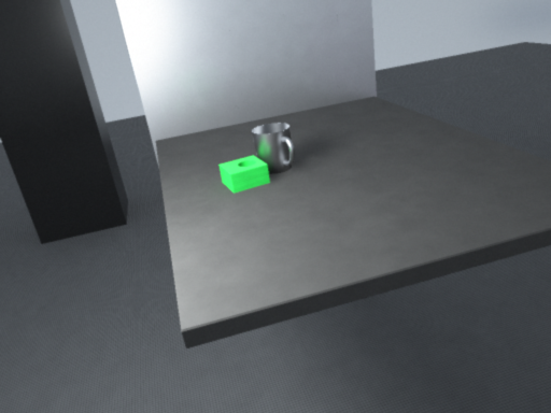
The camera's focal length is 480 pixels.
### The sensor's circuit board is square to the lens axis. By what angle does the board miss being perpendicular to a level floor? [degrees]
24

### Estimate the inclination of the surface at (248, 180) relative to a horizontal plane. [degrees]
90

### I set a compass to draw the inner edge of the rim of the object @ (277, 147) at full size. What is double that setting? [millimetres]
79

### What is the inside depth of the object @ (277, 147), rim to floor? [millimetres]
88

